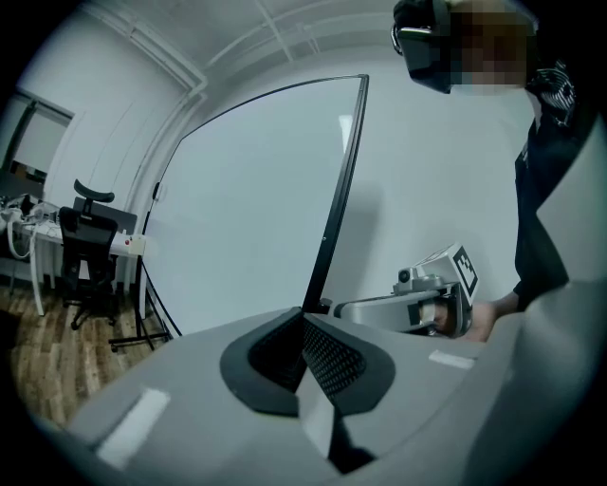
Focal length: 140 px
Question: For this image, determine the depth of point (x=357, y=355).
Answer: Approx. 5.6 cm

Question: Of point (x=412, y=316) and point (x=325, y=353), which sits deeper in the scene?
Answer: Point (x=412, y=316)

Question: Of point (x=416, y=301) and point (x=336, y=354), which has the smaller depth?
Answer: Point (x=336, y=354)

Question: How far is point (x=339, y=363) from where the picture was taken?
Answer: Approx. 6.5 cm

